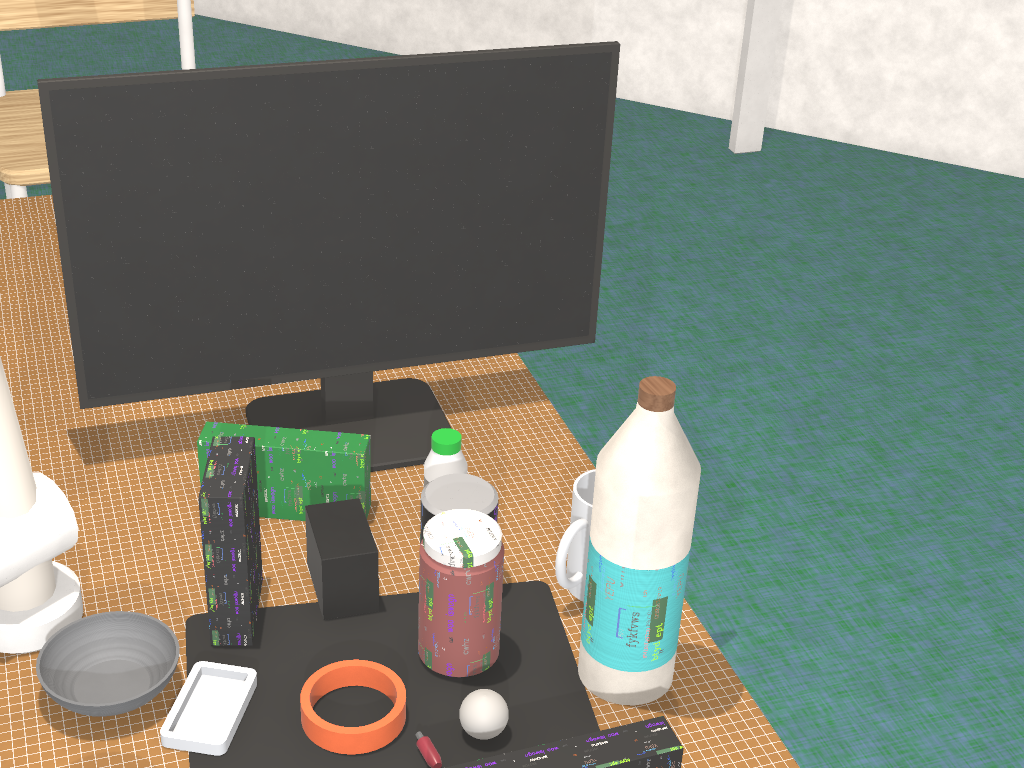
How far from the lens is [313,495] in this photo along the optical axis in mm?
1510

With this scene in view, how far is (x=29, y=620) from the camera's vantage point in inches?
52.31

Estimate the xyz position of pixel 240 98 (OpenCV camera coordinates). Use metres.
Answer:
(-0.264, -0.278, 1.427)

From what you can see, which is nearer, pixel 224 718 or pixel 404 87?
pixel 224 718

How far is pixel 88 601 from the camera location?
1407 mm

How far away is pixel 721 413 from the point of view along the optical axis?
2.90 metres

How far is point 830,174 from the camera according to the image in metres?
3.94

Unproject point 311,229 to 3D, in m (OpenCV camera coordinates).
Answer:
(-0.208, -0.161, 1.523)

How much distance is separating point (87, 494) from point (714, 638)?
1.13m

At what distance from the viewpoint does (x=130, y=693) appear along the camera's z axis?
129.9 cm

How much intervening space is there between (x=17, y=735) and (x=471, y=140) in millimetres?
727

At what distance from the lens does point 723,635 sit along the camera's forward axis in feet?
7.66

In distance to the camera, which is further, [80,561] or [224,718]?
[80,561]

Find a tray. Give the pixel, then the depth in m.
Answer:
[209,708], 1.288 m

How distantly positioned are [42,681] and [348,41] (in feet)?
12.02

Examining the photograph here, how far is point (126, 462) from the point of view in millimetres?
1605

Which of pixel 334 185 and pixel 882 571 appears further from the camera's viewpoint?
pixel 882 571

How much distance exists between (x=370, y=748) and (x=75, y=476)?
0.52 m
